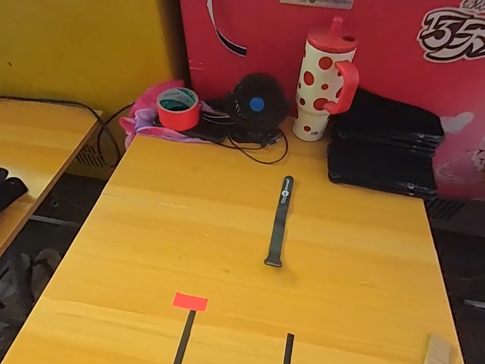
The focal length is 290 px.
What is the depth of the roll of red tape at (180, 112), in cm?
62.2
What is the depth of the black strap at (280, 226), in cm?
50.7
